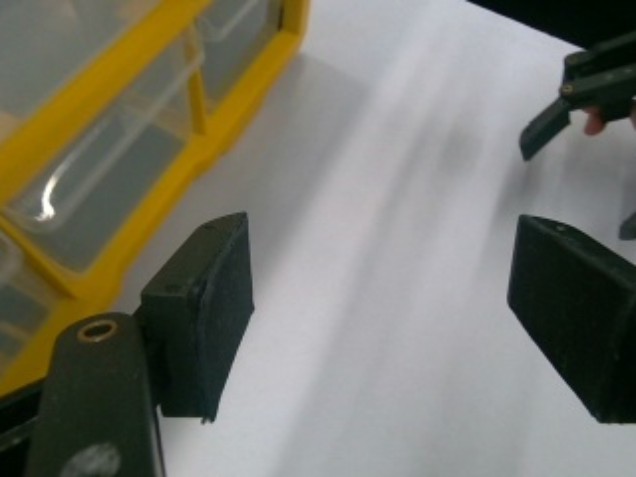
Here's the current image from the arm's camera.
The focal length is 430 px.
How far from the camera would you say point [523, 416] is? 9.7in.
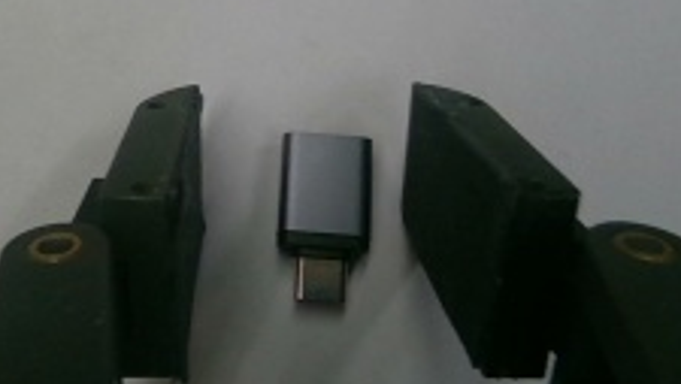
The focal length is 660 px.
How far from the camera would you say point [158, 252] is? 2.7in.
